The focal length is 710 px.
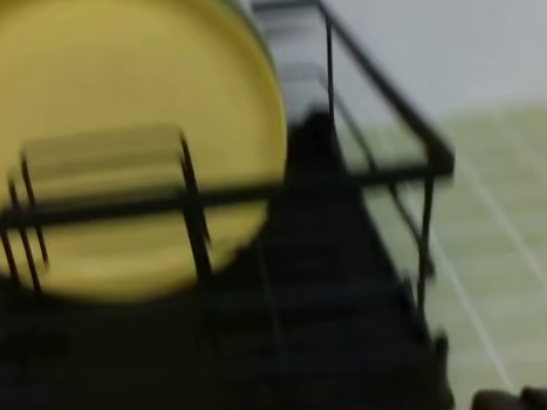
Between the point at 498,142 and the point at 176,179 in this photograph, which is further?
the point at 498,142

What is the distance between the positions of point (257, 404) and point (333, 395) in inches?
1.52

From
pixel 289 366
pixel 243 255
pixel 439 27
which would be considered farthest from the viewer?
pixel 439 27

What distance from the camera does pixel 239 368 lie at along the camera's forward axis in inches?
13.48

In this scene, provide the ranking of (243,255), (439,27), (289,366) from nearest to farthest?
(289,366) < (243,255) < (439,27)

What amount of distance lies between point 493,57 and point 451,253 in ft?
0.972

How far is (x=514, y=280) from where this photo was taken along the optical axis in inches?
18.80

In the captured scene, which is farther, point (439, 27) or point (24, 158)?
point (439, 27)

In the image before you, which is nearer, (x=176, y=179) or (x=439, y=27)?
(x=176, y=179)

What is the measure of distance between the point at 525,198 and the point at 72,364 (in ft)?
1.209

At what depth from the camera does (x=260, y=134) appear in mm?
456

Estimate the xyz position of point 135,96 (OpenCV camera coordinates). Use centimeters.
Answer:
(-8.6, -6.7, 44.6)

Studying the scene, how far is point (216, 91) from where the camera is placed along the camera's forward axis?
448mm

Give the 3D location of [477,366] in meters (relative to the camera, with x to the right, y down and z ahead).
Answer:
(0.115, 0.091, 0.408)

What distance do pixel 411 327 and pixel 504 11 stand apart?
416 mm

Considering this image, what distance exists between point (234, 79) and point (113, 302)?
0.522ft

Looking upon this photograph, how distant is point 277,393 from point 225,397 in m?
0.026

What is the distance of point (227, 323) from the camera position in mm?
422

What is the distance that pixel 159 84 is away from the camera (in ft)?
1.457

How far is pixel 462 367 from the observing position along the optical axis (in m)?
0.407

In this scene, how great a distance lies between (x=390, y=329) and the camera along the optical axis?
40.5cm

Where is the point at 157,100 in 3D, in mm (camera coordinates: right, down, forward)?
(-73, -65, 448)

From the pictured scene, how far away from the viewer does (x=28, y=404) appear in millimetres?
348
